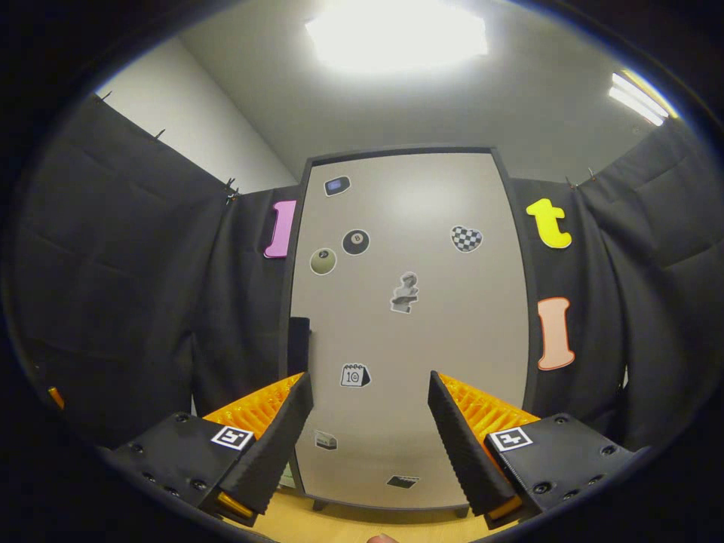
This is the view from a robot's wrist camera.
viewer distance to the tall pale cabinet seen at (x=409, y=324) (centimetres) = 31.1
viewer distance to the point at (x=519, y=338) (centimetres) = 26.5
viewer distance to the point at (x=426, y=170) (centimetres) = 37.3
